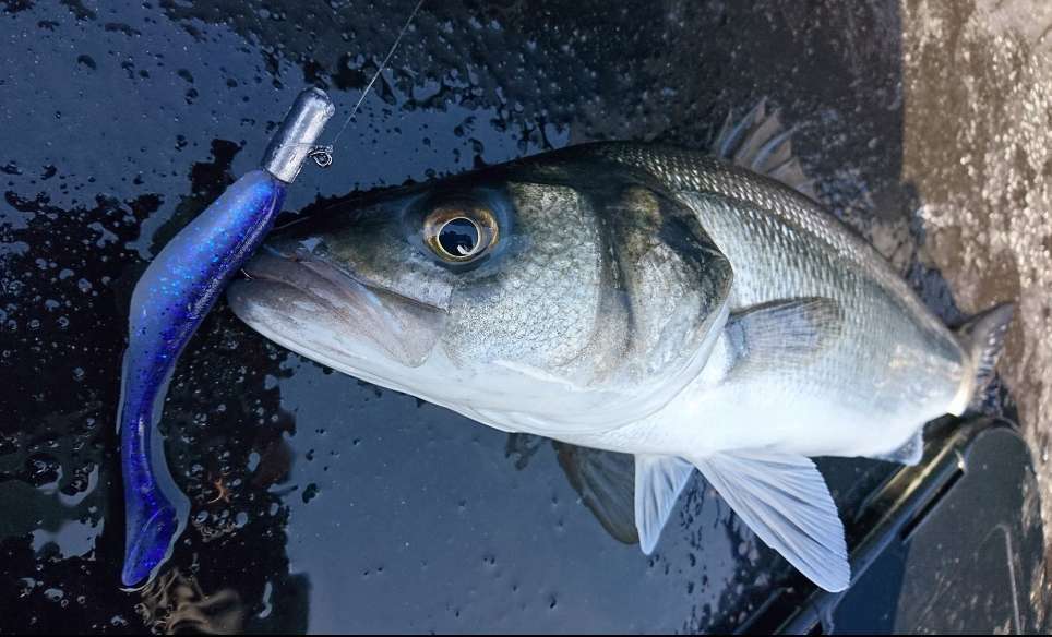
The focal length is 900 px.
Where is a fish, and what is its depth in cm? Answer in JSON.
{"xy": [637, 321], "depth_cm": 24.2}
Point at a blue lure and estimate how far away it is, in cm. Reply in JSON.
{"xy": [179, 320], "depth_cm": 23.5}
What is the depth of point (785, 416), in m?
0.29
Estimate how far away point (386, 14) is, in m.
0.28
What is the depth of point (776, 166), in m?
0.31
